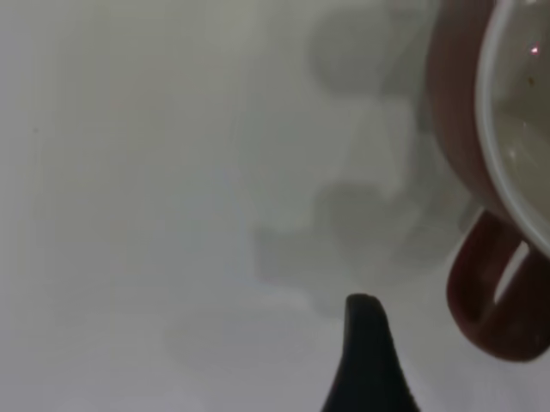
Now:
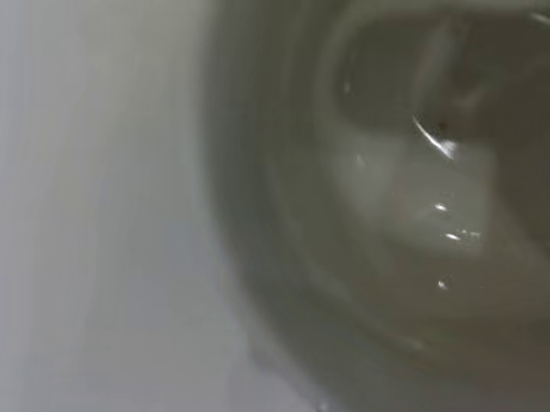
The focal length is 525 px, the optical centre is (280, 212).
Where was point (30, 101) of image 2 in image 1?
out of view
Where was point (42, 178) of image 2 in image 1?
out of view
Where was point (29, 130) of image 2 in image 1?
out of view
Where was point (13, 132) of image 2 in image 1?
out of view
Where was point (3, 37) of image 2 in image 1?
out of view
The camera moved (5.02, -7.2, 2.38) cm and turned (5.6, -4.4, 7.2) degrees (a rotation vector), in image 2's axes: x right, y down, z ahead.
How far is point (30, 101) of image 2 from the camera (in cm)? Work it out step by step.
In image 1: out of view, so can't triangulate
Depth by eye ≈ 18.7 cm
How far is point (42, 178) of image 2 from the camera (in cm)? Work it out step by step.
In image 1: out of view, so can't triangulate
Depth by eye ≈ 19.4 cm
